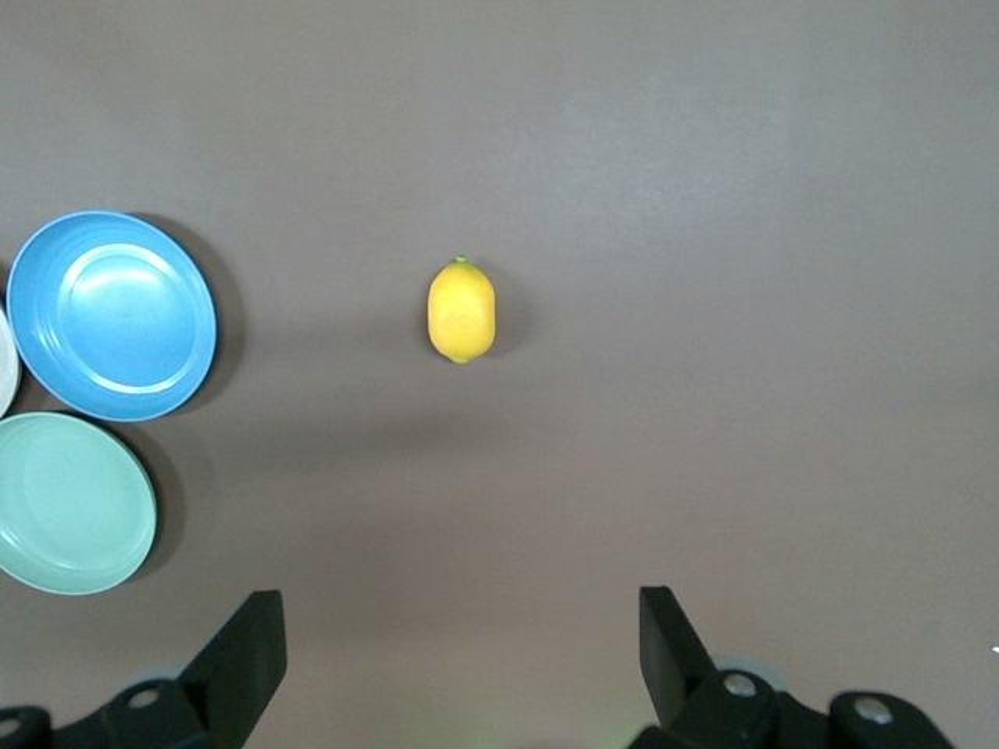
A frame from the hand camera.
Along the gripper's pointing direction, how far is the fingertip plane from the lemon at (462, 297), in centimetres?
The lemon at (462, 297) is 35.9 cm ahead.
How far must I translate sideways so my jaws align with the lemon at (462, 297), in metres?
It's 0.020 m to the left.
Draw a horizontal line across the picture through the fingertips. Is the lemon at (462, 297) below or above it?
The lemon at (462, 297) appears above the fingertips in the picture.
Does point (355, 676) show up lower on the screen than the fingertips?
Yes.
